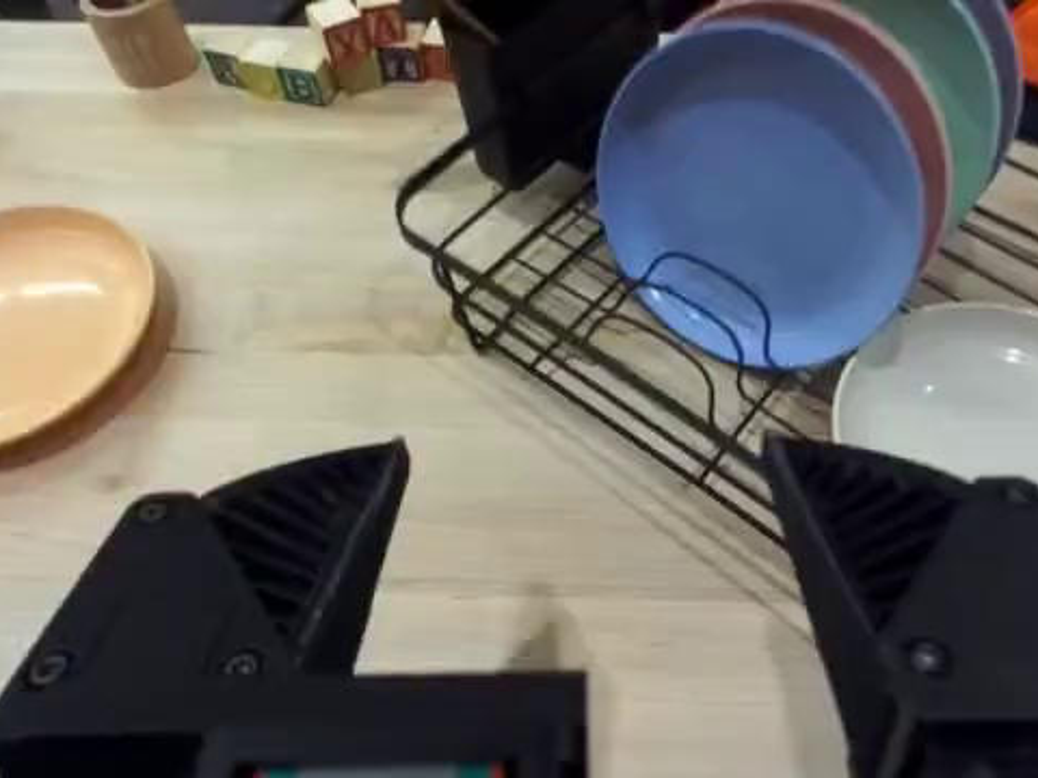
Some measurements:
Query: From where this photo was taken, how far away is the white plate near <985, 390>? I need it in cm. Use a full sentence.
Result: Relative to the camera, the white plate near <985, 390> sits at a depth of 42.0 cm.
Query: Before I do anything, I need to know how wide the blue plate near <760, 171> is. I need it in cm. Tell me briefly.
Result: For the blue plate near <760, 171>, the width is 17.4 cm.
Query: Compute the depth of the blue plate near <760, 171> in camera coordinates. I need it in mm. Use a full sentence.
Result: In this image, the depth of the blue plate near <760, 171> is roughly 399 mm.
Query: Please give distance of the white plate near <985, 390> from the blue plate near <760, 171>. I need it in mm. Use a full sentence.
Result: The blue plate near <760, 171> lies at a distance from the white plate near <985, 390> of about 168 mm.
